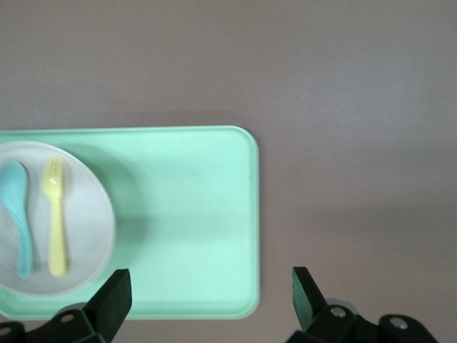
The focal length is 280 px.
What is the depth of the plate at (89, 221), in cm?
37.4
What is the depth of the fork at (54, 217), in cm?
37.6
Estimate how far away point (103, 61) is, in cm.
35.5
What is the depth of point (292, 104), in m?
0.354
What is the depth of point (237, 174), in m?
0.365
